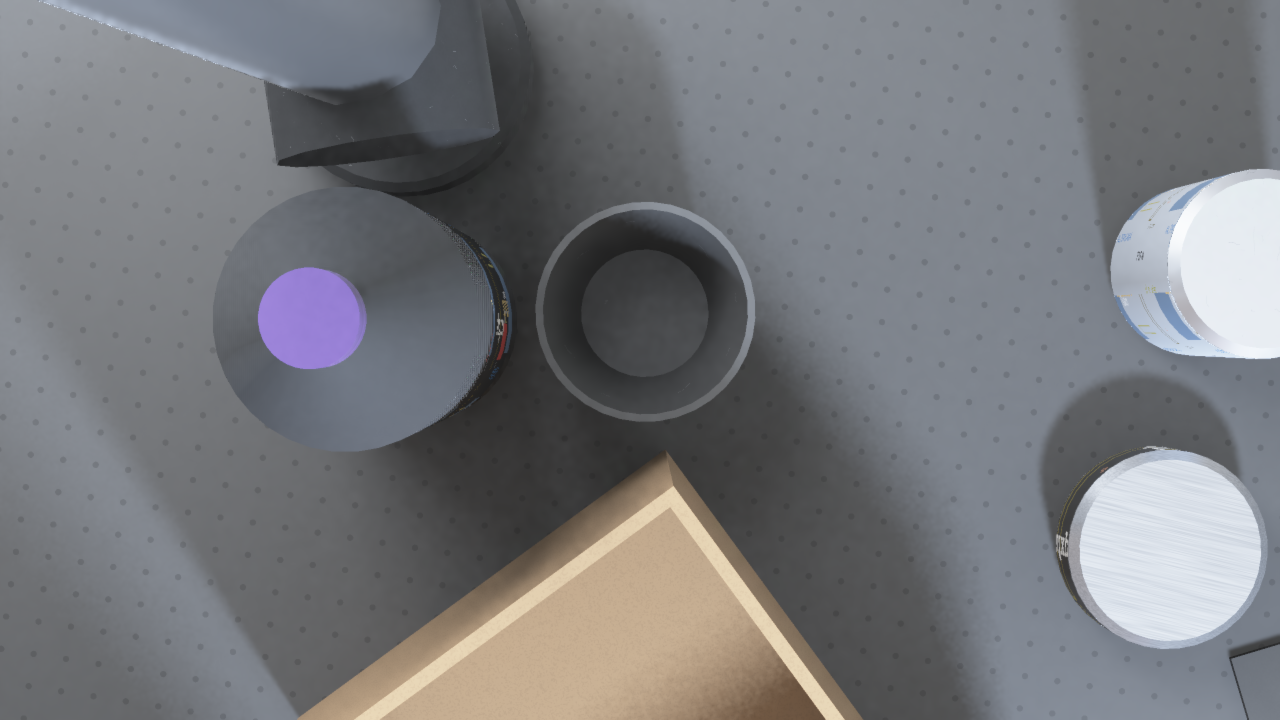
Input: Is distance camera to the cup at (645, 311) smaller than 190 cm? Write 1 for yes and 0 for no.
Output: 1
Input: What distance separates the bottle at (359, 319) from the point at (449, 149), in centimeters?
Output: roughly 28.6 cm
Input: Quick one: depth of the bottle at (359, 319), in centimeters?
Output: roughly 63.5 cm
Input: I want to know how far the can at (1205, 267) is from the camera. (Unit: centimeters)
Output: roughly 83.6 cm
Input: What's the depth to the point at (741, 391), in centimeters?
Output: roughly 94.7 cm
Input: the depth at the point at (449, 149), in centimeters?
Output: roughly 91.0 cm
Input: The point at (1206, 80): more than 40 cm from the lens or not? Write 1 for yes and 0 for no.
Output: 1
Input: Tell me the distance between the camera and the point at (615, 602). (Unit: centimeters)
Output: roughly 94.5 cm
